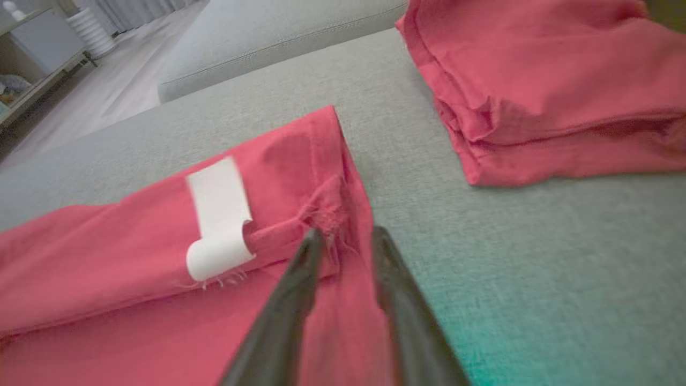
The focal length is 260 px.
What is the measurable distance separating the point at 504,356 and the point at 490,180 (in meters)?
0.078

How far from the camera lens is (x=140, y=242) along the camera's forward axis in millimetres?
128

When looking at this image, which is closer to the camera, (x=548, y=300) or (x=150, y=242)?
(x=548, y=300)

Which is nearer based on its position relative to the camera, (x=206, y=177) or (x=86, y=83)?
(x=206, y=177)

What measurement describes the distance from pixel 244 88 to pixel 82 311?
0.761ft

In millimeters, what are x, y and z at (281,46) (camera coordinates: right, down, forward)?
(-106, -283, 441)

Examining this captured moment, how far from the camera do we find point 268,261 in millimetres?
115

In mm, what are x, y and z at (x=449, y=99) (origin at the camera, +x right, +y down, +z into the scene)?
(61, -66, 152)

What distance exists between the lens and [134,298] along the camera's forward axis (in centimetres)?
11.6

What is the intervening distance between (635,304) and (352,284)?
0.354ft

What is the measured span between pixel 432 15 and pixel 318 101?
3.80 inches

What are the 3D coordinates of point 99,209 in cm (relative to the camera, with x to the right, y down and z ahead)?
(-14.4, -0.3, 15.1)

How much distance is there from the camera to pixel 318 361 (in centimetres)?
9.3

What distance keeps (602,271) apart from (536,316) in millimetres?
35

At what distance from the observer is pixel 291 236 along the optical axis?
0.358 feet

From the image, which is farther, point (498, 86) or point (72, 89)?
point (72, 89)

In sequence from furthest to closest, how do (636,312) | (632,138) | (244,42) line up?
(244,42) → (632,138) → (636,312)

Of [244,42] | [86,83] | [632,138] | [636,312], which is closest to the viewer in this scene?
[636,312]

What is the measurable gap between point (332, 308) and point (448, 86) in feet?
0.463

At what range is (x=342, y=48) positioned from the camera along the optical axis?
0.282 meters

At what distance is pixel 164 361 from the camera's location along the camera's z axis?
0.108 m

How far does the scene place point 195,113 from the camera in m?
0.256

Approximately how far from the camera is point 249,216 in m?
0.116
